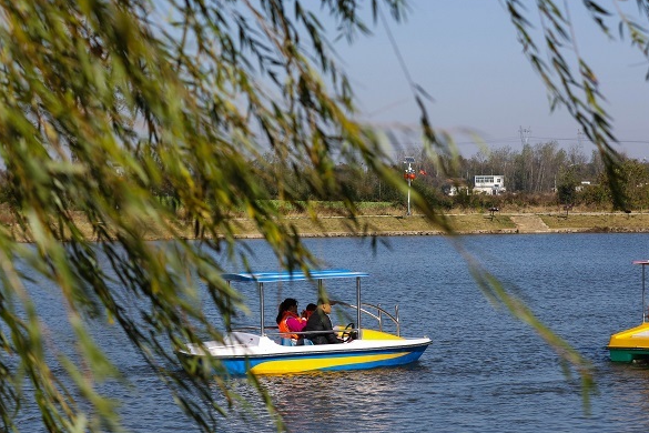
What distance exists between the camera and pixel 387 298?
45.0 metres

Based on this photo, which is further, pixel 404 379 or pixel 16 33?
pixel 404 379

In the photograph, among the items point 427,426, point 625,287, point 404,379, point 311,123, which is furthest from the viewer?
point 625,287

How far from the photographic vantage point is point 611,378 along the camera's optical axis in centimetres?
2481

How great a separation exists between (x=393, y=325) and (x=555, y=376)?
1105 cm

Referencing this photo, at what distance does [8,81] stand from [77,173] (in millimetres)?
983

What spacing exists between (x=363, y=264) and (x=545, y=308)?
26625 mm

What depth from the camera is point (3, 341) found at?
16.9 feet

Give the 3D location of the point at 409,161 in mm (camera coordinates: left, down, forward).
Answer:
(-357, -229, 4806)

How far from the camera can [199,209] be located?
428 cm

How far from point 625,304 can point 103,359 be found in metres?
39.8

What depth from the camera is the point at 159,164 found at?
16.7 ft

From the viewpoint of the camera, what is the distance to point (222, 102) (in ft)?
15.5

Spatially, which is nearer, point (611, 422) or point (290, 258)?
point (290, 258)

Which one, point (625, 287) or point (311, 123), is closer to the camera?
point (311, 123)

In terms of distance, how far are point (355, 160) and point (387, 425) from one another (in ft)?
54.5

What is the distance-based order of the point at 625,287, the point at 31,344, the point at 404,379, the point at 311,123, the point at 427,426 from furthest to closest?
the point at 625,287 → the point at 404,379 → the point at 427,426 → the point at 311,123 → the point at 31,344

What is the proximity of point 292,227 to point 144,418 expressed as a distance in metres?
17.5

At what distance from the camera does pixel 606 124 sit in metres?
5.20

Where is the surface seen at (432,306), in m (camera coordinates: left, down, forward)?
(-3.91, 3.29, 41.61)

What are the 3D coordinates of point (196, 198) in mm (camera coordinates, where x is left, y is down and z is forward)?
(470, -67, 4247)

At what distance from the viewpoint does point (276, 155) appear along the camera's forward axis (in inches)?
185

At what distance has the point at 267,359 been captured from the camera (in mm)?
25020
